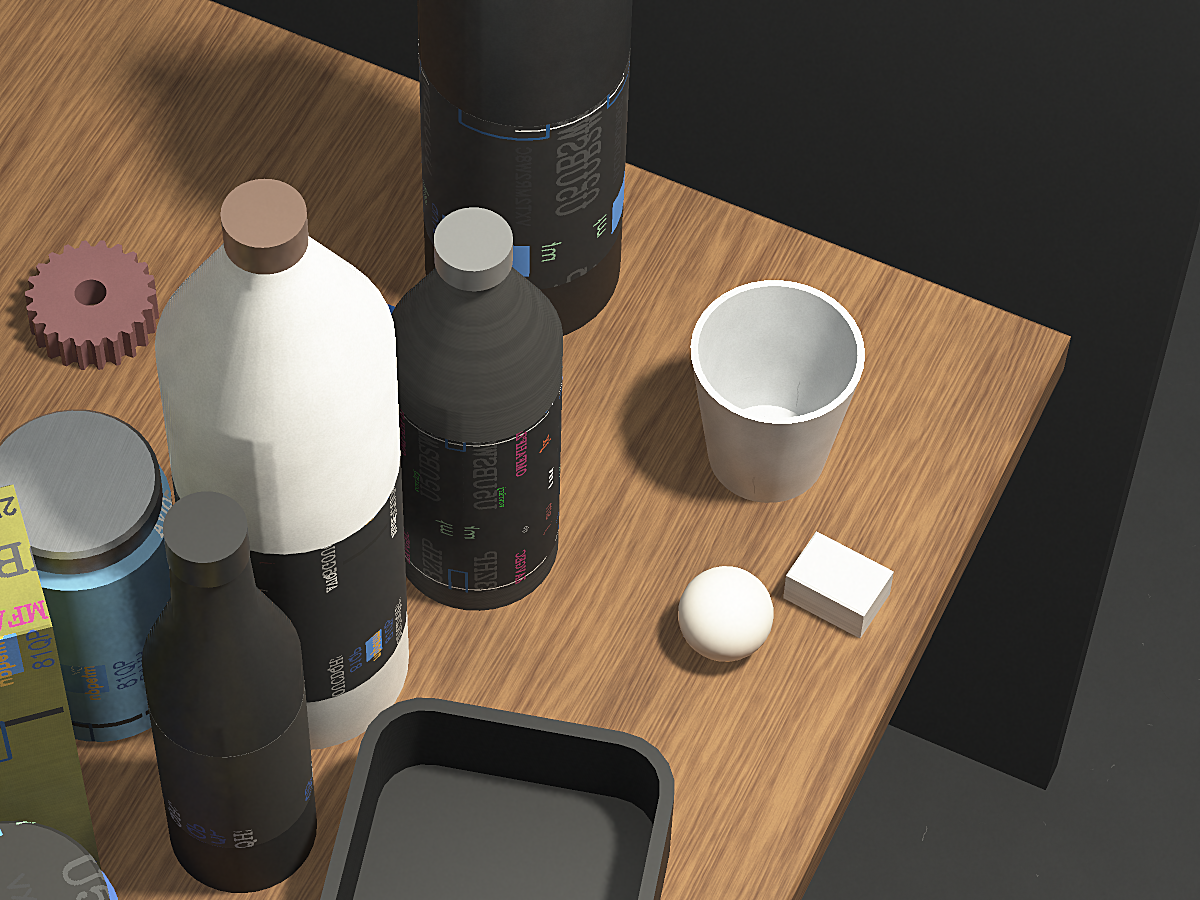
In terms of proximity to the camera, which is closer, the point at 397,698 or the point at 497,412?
the point at 497,412

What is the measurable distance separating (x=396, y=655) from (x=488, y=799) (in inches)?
2.75

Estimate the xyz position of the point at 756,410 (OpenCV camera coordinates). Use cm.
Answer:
(6.8, -1.7, 162.6)

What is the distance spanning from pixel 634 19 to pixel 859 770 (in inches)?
21.37

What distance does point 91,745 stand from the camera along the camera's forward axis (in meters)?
1.53

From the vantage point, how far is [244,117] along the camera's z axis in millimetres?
1713

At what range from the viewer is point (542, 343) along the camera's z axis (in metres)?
1.45

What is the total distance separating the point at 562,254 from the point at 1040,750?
33.41 inches

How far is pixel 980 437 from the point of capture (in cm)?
162.5

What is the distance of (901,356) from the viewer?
164.8 centimetres

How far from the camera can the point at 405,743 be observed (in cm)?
150.9

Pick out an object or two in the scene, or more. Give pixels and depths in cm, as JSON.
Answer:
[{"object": "bottle", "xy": [478, 420], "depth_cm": 145.0}, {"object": "cup", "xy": [776, 376], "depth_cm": 161.3}]

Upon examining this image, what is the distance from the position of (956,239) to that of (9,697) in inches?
30.26

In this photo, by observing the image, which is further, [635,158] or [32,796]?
[635,158]

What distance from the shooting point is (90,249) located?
1647 millimetres

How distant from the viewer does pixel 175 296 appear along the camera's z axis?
1360 mm

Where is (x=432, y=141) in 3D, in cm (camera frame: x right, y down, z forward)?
(-7.0, -13.0, 156.1)

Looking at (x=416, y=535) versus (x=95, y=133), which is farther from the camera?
(x=95, y=133)
